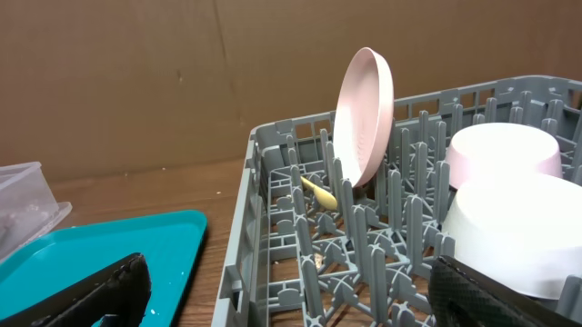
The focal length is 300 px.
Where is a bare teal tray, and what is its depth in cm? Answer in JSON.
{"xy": [100, 250], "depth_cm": 43.2}
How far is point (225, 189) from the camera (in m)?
0.538
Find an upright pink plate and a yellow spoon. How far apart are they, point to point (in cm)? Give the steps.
Upright pink plate: at (365, 114), depth: about 41.4 cm
Yellow spoon: at (317, 193), depth: about 34.7 cm
Difference across the image: about 12.6 cm
Depth difference = 41.4 - 34.7 = 6.7 cm
Total distance = sqrt(difference across the image^2 + depth difference^2) = sqrt(12.6^2 + 6.7^2) = 14.3 cm
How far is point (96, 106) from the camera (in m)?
0.625
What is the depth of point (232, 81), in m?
0.579
